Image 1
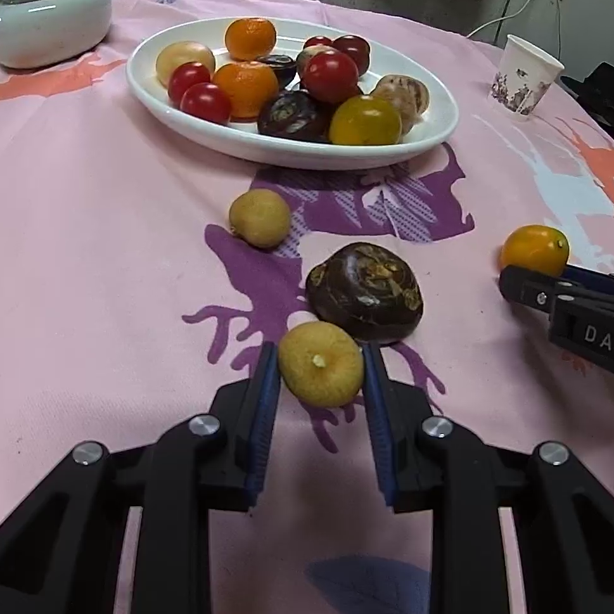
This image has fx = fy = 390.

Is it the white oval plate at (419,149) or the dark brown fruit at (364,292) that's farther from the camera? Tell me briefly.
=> The white oval plate is further.
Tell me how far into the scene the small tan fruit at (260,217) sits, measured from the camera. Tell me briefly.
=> It's 17.1 centimeters away.
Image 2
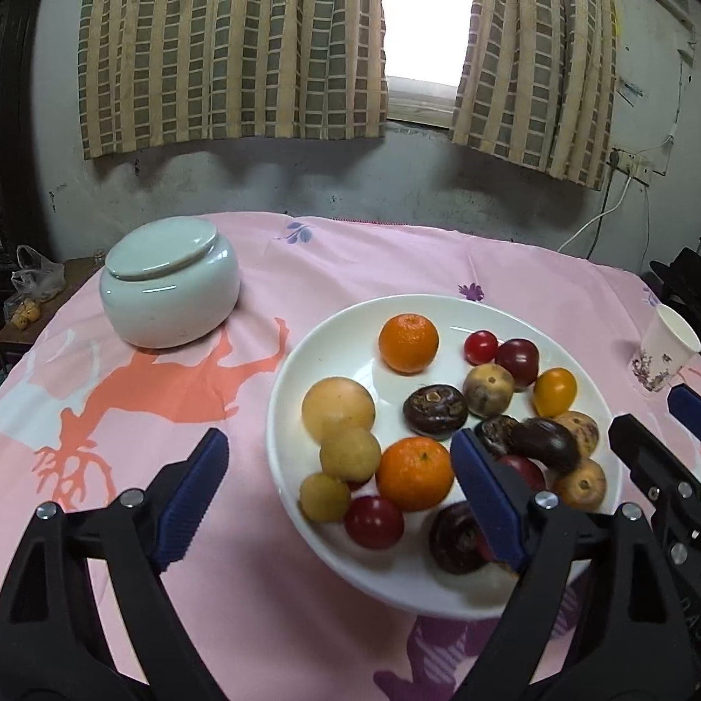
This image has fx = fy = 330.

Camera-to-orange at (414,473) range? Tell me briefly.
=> It's 16.0 centimeters away.
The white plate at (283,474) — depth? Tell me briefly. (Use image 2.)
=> The white plate at (283,474) sits about 16.3 centimeters away.
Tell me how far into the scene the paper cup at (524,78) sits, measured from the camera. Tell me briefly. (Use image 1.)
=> Around 34.0 centimeters.
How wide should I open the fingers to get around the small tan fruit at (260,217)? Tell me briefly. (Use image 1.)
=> Best guess: 2.9 centimeters.
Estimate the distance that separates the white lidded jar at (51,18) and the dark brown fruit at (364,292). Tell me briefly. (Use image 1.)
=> About 35.7 centimeters, straight-line.
